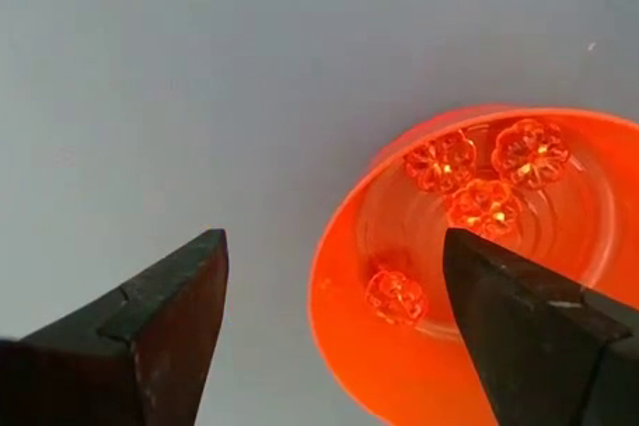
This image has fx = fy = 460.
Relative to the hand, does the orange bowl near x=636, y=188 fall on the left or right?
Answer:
right
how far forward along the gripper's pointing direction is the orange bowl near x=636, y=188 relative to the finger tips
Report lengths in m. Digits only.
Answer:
0.035
